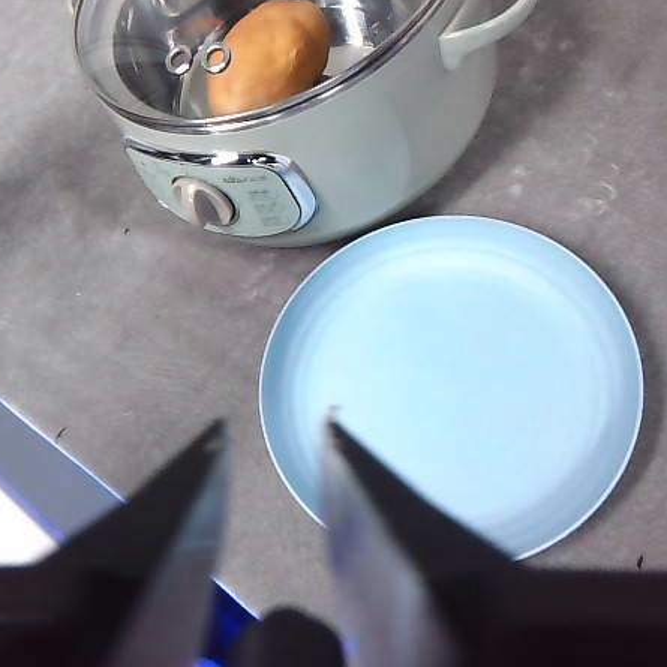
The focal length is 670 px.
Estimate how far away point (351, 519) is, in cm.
10.2
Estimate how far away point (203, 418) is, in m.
0.43
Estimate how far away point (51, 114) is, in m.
0.61
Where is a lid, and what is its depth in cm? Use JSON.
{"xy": [159, 8], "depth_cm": 45.9}
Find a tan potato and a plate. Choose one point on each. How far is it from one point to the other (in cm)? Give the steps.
Tan potato: pixel (279, 44), depth ~ 40.2 cm
Plate: pixel (465, 343), depth ~ 38.5 cm
Difference across the image ~ 20.6 cm
Depth difference = 40.2 - 38.5 = 1.7 cm
Total distance = sqrt(difference across the image**2 + depth difference**2) = sqrt(20.6**2 + 1.7**2) = 20.7 cm
